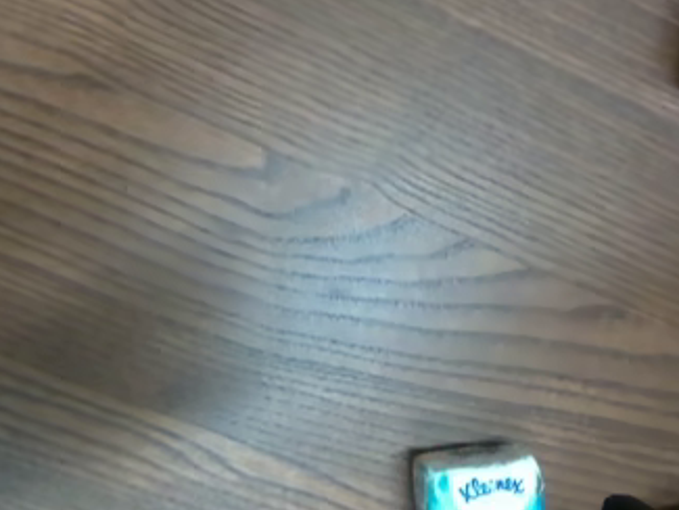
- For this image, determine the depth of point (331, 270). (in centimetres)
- 30.1 centimetres
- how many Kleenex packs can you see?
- just one
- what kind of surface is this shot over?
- It's a brown wood-grain surface, probably a tabletop.
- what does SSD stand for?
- solid-state drive
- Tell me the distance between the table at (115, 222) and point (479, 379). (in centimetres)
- 17.8 centimetres
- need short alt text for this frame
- Kleenex pack at the edge of a wood-grain surface
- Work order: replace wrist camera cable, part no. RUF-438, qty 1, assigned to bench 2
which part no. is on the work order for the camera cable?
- RUF-438
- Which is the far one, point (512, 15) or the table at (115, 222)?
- point (512, 15)
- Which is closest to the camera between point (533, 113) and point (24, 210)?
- point (24, 210)
